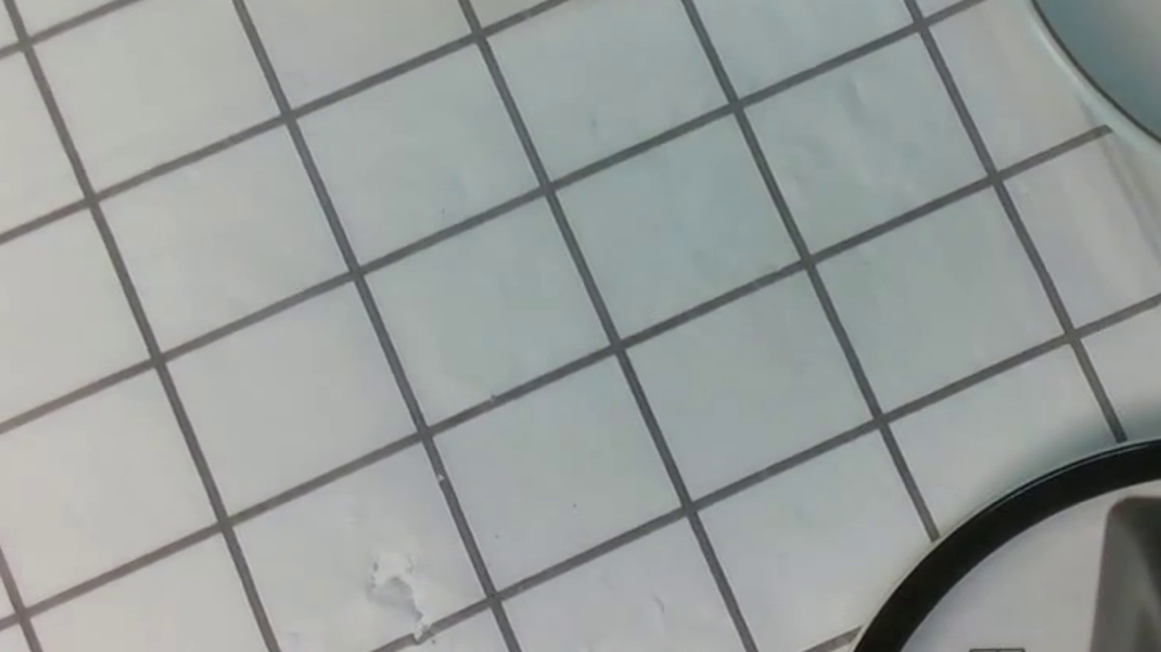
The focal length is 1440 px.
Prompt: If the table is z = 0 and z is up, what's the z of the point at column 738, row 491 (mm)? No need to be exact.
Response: It's 0 millimeters up.

